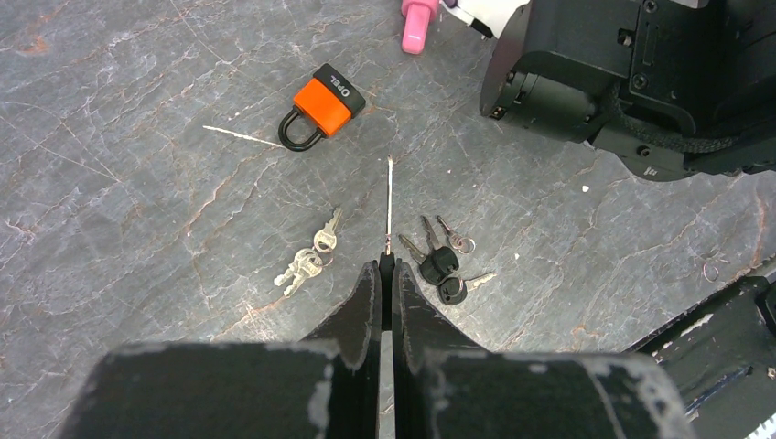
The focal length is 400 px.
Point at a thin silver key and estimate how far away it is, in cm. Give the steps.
Position in the image: (415, 253)
Endpoints: (399, 237), (423, 260)
Size in the image = √((423 - 399)² + (260 - 237)²) = 33 px
Physical size ≈ 2.9 cm
Distance from the camera = focal length · physical size / size in the image = 400 · 2.9 / 33 = 35.2 cm
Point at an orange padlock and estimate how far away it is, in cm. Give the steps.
Position in the image: (329, 101)
Endpoints: (297, 94), (334, 132)
Size in the image = √((334 - 297)² + (132 - 94)²) = 53 px
Physical size ≈ 4.2 cm
Distance from the camera = focal length · physical size / size in the image = 400 · 4.2 / 53 = 31.7 cm
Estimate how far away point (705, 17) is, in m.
0.173
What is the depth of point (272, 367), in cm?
3.3
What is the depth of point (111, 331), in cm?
28.7
